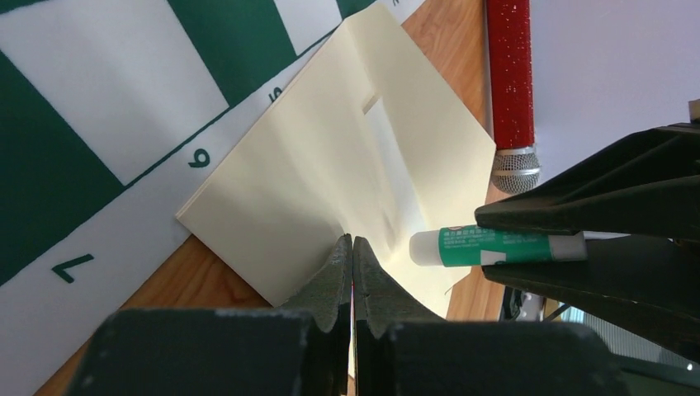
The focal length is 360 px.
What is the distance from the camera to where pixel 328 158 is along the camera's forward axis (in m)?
0.144

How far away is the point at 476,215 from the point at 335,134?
0.075 m

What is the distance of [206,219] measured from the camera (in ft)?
0.325

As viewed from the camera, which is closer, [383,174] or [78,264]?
[78,264]

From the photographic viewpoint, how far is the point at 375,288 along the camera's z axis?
0.298 ft

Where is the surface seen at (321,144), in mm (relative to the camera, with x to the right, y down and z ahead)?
(-14, -22, 140)

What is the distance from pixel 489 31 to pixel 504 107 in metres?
0.076

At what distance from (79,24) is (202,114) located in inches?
1.23

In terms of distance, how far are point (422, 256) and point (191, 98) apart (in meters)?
0.125

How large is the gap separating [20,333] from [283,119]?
0.283ft

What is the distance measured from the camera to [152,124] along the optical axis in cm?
8.6

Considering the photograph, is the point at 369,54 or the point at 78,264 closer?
the point at 78,264

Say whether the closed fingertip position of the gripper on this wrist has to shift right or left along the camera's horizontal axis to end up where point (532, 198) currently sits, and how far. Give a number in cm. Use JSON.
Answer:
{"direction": "right", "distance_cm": 8.0}

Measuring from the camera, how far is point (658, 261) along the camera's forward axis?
133mm

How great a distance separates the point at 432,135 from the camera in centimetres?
20.1

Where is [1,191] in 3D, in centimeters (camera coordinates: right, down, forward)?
(-6.4, -0.2, 6.4)

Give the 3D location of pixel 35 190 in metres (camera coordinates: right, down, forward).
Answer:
(-0.062, -0.002, 0.068)

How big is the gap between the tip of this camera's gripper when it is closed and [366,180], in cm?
3.5

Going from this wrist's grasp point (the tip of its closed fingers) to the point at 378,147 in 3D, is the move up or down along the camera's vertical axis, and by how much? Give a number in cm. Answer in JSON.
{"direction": "up", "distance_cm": 4.4}

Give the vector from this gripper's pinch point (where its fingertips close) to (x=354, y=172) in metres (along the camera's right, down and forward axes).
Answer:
(0.001, -0.030, 0.012)

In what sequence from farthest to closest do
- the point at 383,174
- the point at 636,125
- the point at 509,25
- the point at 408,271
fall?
the point at 636,125, the point at 509,25, the point at 408,271, the point at 383,174

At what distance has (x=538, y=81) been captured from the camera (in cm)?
66.1

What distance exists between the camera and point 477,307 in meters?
0.365

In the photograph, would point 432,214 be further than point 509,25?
No

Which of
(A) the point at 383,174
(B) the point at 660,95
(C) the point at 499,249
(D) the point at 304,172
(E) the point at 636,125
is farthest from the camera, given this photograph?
(E) the point at 636,125

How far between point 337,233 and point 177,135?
0.078 meters

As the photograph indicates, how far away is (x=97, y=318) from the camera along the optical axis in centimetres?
7.8
